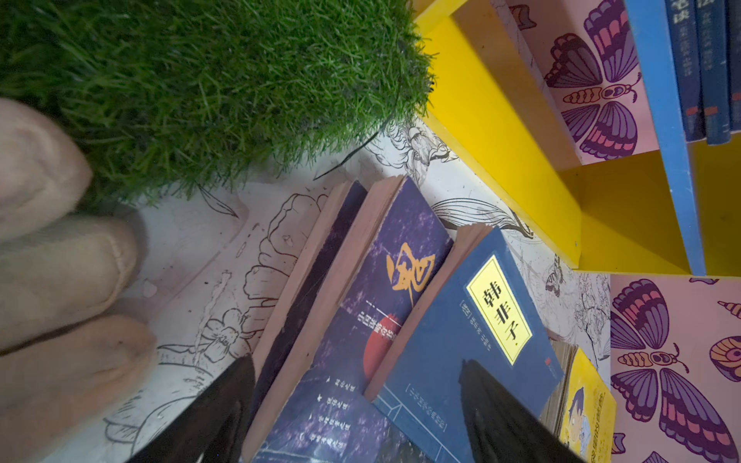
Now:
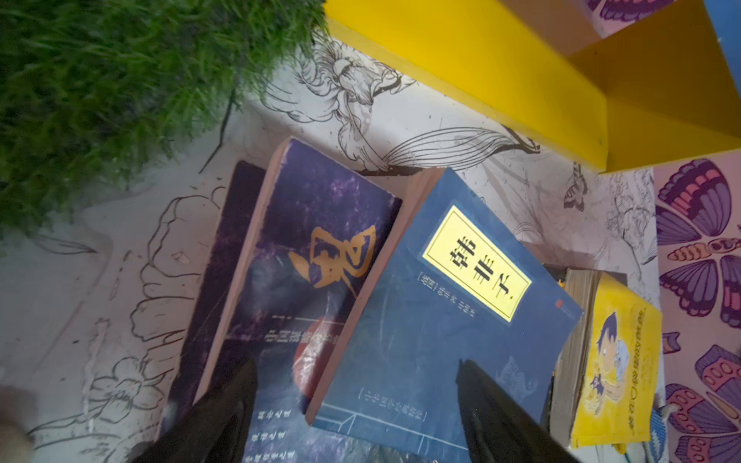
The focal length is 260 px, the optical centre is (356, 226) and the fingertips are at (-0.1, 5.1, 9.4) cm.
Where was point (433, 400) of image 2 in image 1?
[453, 415]
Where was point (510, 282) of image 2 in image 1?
[517, 330]
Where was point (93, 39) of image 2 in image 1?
[300, 75]
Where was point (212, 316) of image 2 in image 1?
[311, 291]
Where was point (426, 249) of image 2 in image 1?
[470, 283]
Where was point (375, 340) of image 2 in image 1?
[422, 346]
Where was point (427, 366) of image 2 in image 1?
[452, 382]
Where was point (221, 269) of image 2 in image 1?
[326, 255]
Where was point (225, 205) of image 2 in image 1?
[340, 209]
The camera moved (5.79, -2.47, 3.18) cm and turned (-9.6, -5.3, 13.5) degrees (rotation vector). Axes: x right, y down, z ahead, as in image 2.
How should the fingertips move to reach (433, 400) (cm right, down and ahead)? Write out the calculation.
Match in image 1: (453, 415)
Lens distortion: small
Without the rotation = (453, 415) rotated by (9.6, 5.3, -13.5) degrees = (506, 334)
Parallax in x = 506 - 433 = 73 px
Pixels from centre = 506 - 356 = 150 px
Depth = (focal length × move right - pixels from centre × move ahead) / parallax = (260 × 5.79 - 150 × 3.18) / 73 = (1505.4 - 477) / 73 = 1028.4 / 73 = 14.1 cm
Right of the camera ≈ 4.3 cm
Down from the camera ≈ 8.9 cm
From the fingertips = (right, down, depth) - fingertips = (4.3, 8.9, 14.1) - (-0.1, 5.1, 9.4) = (4.4, 3.8, 4.7) cm
Between the fingers? no
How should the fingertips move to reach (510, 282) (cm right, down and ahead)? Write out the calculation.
Match in image 1: (517, 330)
Lens distortion: small
Without the rotation = (517, 330) rotated by (9.6, 5.3, -13.5) degrees = (561, 244)
Parallax in x = 561 - 510 = 51 px
Pixels from centre = 561 - 356 = 205 px
Depth = (focal length × move right - pixels from centre × move ahead) / parallax = (260 × 5.79 - 205 × 3.18) / 51 = (1505.4 - 651.9) / 51 = 853.5 / 51 = 16.7 cm
Right of the camera ≈ 9.9 cm
Down from the camera ≈ 3.4 cm
From the fingertips = (right, down, depth) - fingertips = (9.9, 3.4, 16.7) - (-0.1, 5.1, 9.4) = (10.0, -1.7, 7.3) cm
Between the fingers? no
